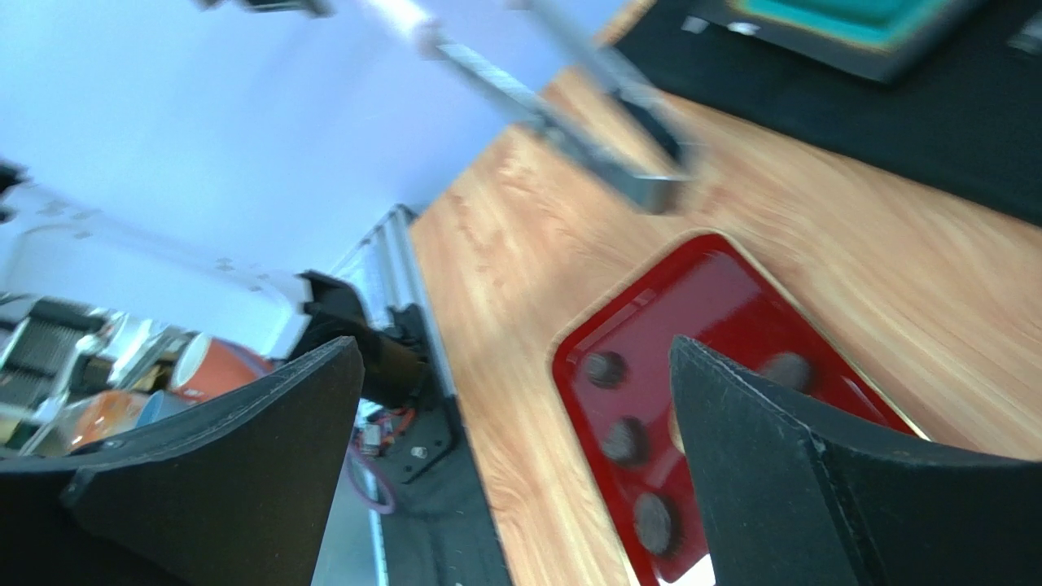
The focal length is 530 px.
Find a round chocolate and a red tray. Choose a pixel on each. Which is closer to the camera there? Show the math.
Round chocolate: pixel (656, 523), depth ≈ 30.5 cm
Red tray: pixel (707, 295), depth ≈ 36.8 cm
Comparison: 30.5 < 36.8
Answer: round chocolate
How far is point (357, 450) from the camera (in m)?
0.537
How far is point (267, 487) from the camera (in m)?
0.095
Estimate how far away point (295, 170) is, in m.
0.681
